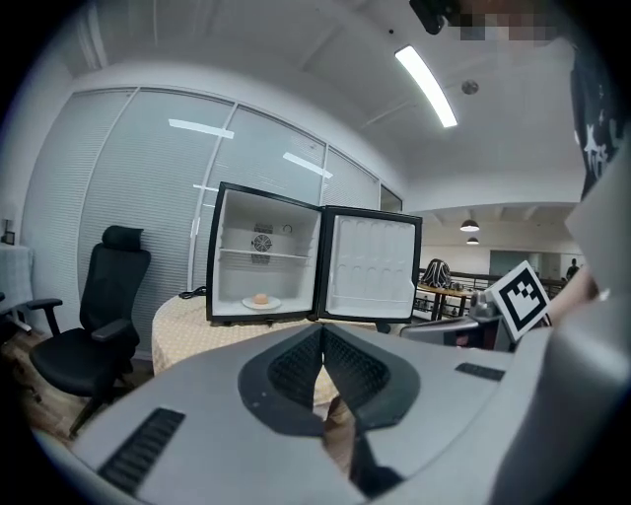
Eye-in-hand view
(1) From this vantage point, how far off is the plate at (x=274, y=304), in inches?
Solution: Approximately 21.9 in
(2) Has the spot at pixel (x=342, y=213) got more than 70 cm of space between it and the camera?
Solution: No
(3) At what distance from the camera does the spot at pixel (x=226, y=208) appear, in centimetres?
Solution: Approximately 45.5 cm
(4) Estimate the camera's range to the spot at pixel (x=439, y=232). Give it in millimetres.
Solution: Approximately 3203 mm
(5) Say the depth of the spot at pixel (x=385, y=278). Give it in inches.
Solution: Approximately 21.8 in
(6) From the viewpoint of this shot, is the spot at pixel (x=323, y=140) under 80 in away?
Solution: Yes
